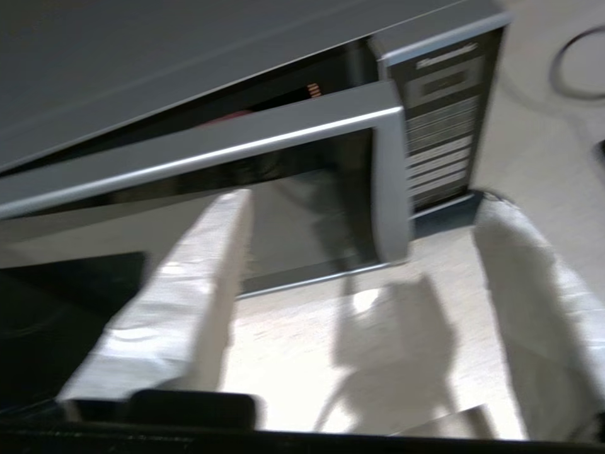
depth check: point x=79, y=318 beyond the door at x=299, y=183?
yes
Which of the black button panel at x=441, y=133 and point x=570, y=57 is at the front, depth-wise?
black button panel at x=441, y=133
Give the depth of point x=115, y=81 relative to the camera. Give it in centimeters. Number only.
35.6
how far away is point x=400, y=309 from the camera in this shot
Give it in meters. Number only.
0.492
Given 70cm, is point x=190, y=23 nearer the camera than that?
yes
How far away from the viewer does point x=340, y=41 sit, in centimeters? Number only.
30.7
